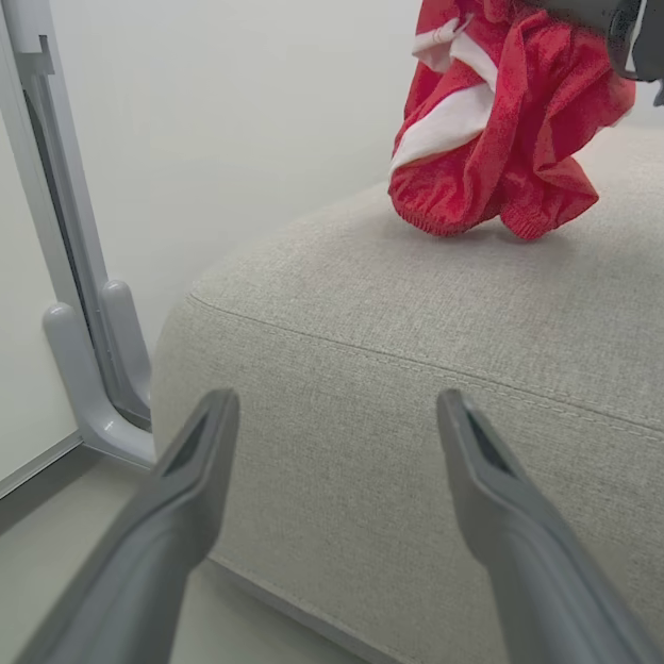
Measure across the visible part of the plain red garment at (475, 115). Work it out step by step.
Physical size ≈ 13.1 cm
Edges: (405, 102), (593, 137)
Size in pixels = sqrt((593 - 405)^2 + (137 - 102)^2) = 191 px
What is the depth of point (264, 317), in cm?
33.3
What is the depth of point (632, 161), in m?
0.566
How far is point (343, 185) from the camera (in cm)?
105.0
